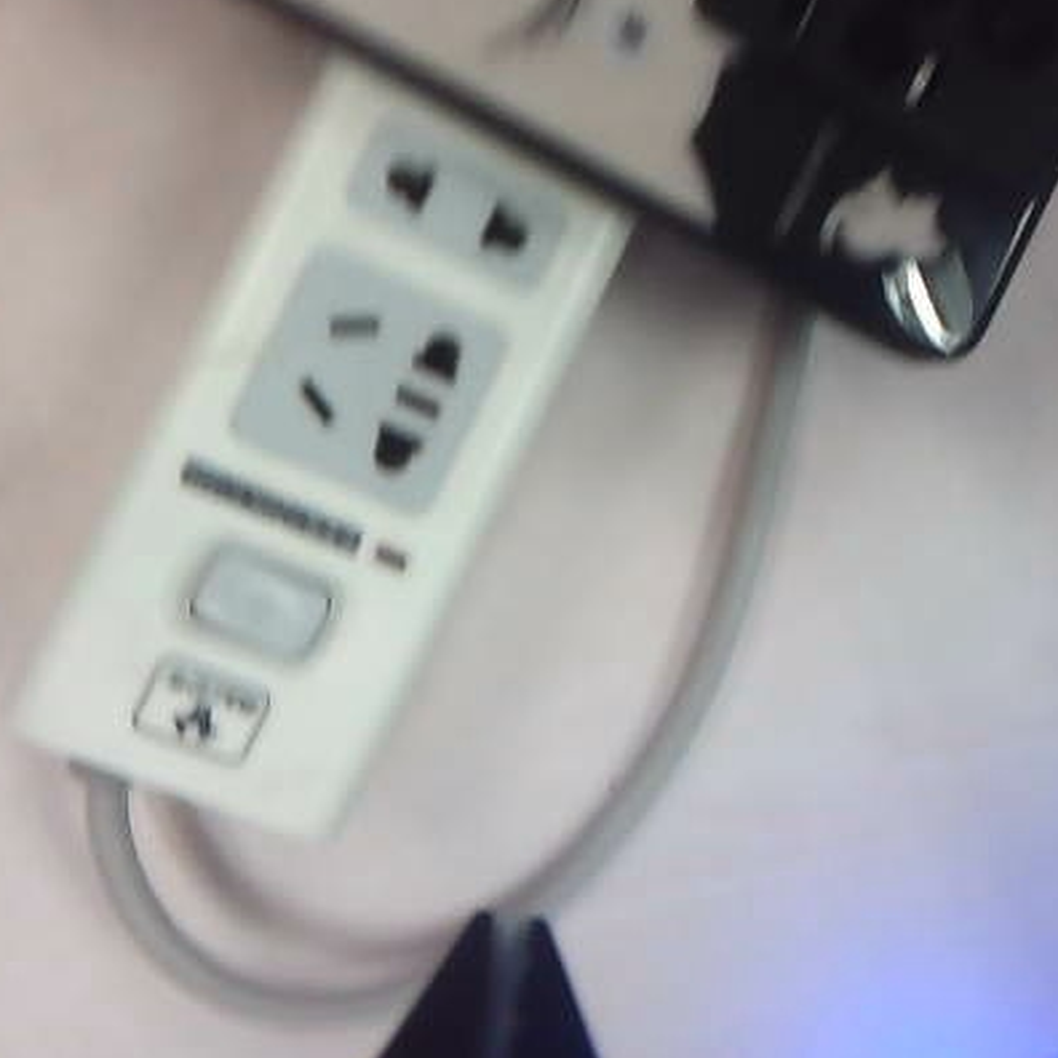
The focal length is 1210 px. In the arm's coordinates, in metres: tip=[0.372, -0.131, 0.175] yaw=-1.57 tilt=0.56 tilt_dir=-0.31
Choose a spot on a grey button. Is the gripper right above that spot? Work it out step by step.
Grey button: pixel (260, 605)
Going straight down, the gripper lands at: (441, 661)
Error right in the picture ≈ -0.030 m
Error up in the picture ≈ 0.015 m
Picture right, in the arm's axes = (cos(yaw), sin(yaw)) = (cos(-1.57), sin(-1.57)) = (0.001, -1.000)
Picture up, in the arm's axes = (-sin(yaw), cos(yaw)) = (1.000, 0.001)
Move = error right × picture right + error up × picture up = -0.030 × (0.001, -1.000) + 0.015 × (1.000, 0.001) = (0.015, 0.030) m
Goal = tip + move = (0.372, -0.131) + (0.015, 0.030) = (0.387, -0.101) m
Length of the move = √(0.015² + 0.030²) = 0.034 m
Lined up (within 0.02 m)? 0.034 ≥ 0.02, so no
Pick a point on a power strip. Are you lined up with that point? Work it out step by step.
Power strip: pixel (324, 490)
Going straight down, the gripper lands at: (441, 661)
Error right in the picture ≈ -0.021 m
Error up in the picture ≈ 0.033 m
Picture right, in the arm's axes = (cos(yaw), sin(yaw)) = (cos(-1.57), sin(-1.57)) = (0.001, -1.000)
Picture up, in the arm's axes = (-sin(yaw), cos(yaw)) = (1.000, 0.001)
Move = error right × picture right + error up × picture up = -0.021 × (0.001, -1.000) + 0.033 × (1.000, 0.001) = (0.033, 0.021) m
Goal = tip + move = (0.372, -0.131) + (0.033, 0.021) = (0.405, -0.110) m
Length of the move = √(0.033² + 0.021²) = 0.039 m
Lined up (within 0.02 m)? 0.039 ≥ 0.02, so no
